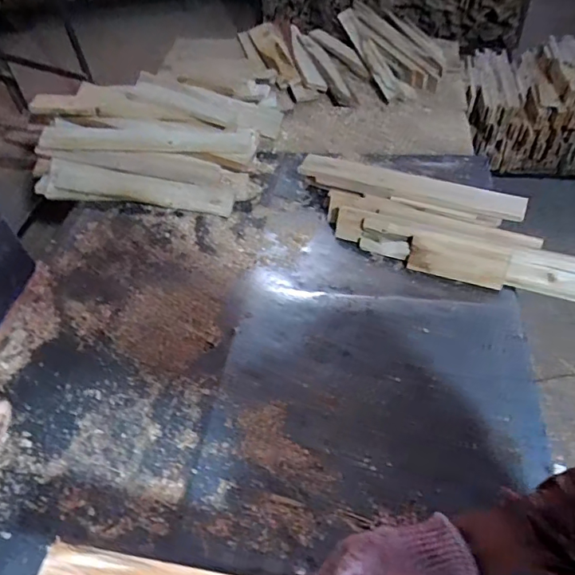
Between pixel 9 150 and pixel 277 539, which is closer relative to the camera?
pixel 277 539

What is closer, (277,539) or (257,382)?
(277,539)

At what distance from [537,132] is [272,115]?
38.60 inches

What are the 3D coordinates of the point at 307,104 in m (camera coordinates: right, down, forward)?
(0.055, -0.504, 1.357)

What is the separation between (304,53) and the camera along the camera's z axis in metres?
1.495

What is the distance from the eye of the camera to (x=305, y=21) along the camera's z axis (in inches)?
100.78

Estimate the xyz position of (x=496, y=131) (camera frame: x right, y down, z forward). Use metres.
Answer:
(0.722, -0.538, 1.699)

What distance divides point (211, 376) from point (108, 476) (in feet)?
0.708

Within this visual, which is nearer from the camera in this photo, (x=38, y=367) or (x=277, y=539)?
(x=277, y=539)

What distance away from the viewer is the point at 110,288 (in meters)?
0.997

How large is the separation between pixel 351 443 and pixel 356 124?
883mm

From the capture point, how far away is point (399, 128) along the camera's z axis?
1259 mm

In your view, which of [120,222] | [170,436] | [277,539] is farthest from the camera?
[120,222]

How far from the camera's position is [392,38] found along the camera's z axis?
146.1 centimetres

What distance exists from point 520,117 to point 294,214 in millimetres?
1037

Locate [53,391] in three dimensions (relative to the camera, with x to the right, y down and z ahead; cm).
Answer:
(-40.0, 17.9, 84.4)

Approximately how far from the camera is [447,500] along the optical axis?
2.228ft

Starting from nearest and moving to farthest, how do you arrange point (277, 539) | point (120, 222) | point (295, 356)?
point (277, 539) < point (295, 356) < point (120, 222)

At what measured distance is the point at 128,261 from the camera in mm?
1055

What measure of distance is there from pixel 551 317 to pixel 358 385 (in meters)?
1.058

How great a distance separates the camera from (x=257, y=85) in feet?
4.264

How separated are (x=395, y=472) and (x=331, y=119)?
0.956 m

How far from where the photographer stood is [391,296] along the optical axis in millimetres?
930
